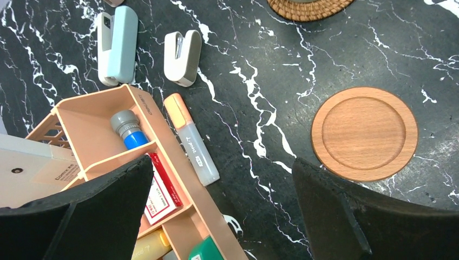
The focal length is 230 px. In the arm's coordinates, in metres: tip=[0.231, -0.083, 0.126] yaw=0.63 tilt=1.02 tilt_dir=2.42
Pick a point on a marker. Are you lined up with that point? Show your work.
Marker: at (200, 157)
Going straight down, the gripper lands at: (257, 159)
Error right in the picture: about -0.063 m
Error up in the picture: about 0.002 m
Picture right, in the arm's axes = (cos(yaw), sin(yaw)) = (cos(0.63), sin(0.63)) = (0.808, 0.589)
Picture up, in the arm's axes = (-sin(yaw), cos(yaw)) = (-0.589, 0.808)
Move = error right * picture right + error up * picture up = -0.063 * (0.808, 0.589) + 0.002 * (-0.589, 0.808) = (-0.052, -0.035) m
Target = tip + move = (0.231, -0.083) + (-0.052, -0.035) = (0.179, -0.118) m
Length of the move = sqrt((-0.052)^2 + (-0.035)^2) = 0.063 m
Lined up (within 0.02 m)? 0.063 >= 0.02, so no
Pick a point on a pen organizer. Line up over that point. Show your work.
Pen organizer: at (77, 119)
Going straight down, the gripper lands at: (257, 159)
Error right in the picture: about -0.187 m
Error up in the picture: about 0.044 m
Picture right, in the arm's axes = (cos(yaw), sin(yaw)) = (cos(0.63), sin(0.63)) = (0.808, 0.589)
Picture up, in the arm's axes = (-sin(yaw), cos(yaw)) = (-0.589, 0.808)
Move = error right * picture right + error up * picture up = -0.187 * (0.808, 0.589) + 0.044 * (-0.589, 0.808) = (-0.177, -0.075) m
Target = tip + move = (0.231, -0.083) + (-0.177, -0.075) = (0.054, -0.158) m
Length of the move = sqrt((-0.177)^2 + (-0.075)^2) = 0.192 m
Already lined up (within 0.02 m)? 0.192 >= 0.02, so no
